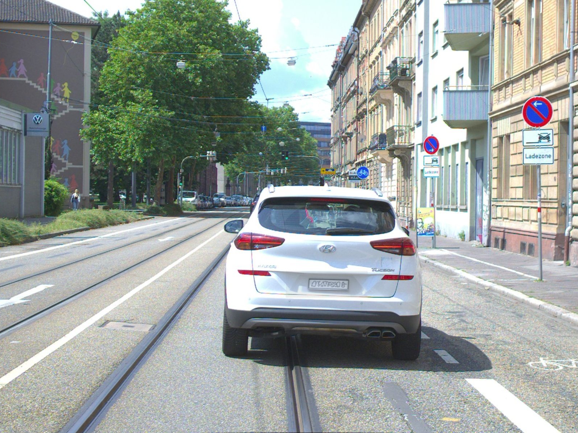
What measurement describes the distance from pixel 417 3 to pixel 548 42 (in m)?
30.9

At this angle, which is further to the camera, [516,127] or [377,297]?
[516,127]

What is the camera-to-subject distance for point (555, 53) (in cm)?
3142

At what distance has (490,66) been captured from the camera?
4304 cm

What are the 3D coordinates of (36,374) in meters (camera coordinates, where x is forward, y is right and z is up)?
(10.39, -2.11, -1.31)

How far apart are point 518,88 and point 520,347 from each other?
23987 mm

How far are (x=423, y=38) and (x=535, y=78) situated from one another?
89.2 ft

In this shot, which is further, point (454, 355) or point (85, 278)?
point (85, 278)

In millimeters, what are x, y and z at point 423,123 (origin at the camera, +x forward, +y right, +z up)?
(60235, 6566, 4497)

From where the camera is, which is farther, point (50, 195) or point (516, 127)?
point (50, 195)

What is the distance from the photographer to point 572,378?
11194 millimetres

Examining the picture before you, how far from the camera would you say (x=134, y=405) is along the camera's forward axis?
9.10m

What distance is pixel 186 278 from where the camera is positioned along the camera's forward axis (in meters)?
22.8

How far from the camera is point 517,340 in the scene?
14170 millimetres

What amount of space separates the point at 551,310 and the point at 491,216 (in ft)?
77.9

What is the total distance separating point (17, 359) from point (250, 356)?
212cm

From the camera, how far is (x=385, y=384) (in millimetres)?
10385

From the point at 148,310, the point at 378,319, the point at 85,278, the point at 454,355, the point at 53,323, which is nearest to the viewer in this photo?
the point at 378,319

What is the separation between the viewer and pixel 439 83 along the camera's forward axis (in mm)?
54381

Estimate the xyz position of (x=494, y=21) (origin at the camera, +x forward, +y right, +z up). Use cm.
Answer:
(3875, 642, 609)

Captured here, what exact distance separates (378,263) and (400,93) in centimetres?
5975

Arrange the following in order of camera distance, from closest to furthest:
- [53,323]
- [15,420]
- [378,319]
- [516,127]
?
[15,420]
[378,319]
[53,323]
[516,127]

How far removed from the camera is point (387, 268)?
10.6 m
